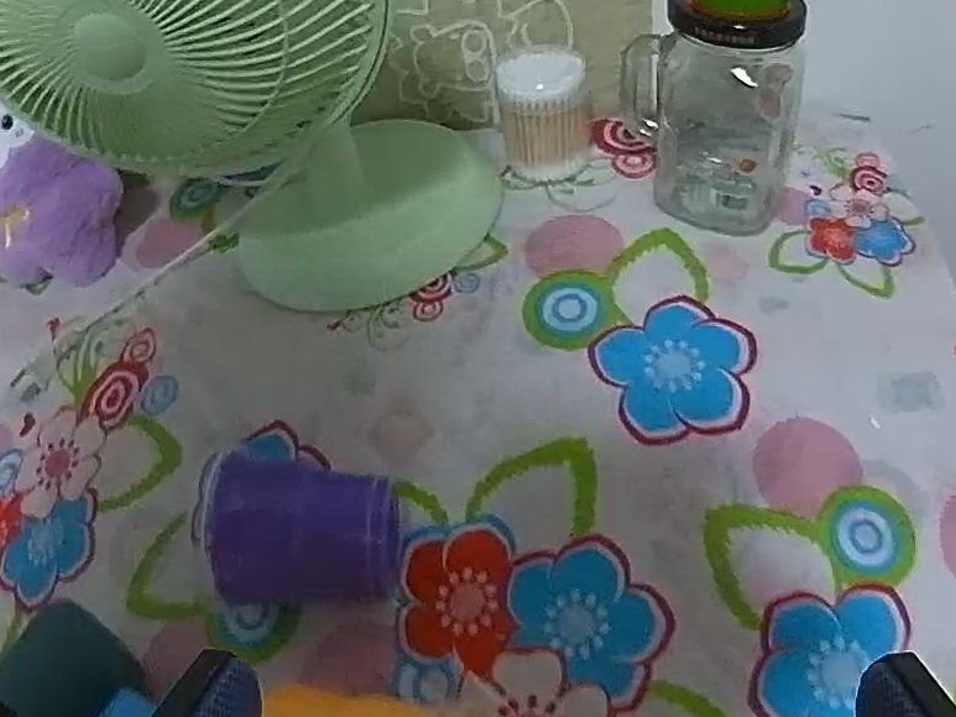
With y measured upward from the image's bottom edge, which of the purple cup or the purple plush toy comes first when sorting by y ascending? -> the purple cup
If the two objects switched spots, which would shift right in the camera's view, the purple plush toy or the purple cup? -> the purple plush toy
A horizontal line sweeps up the photo from the bottom edge. Which of the purple plush toy or the purple cup does it touch first? -> the purple cup
Would the purple plush toy have to shift left in the image to move horizontally toward the purple cup? -> no
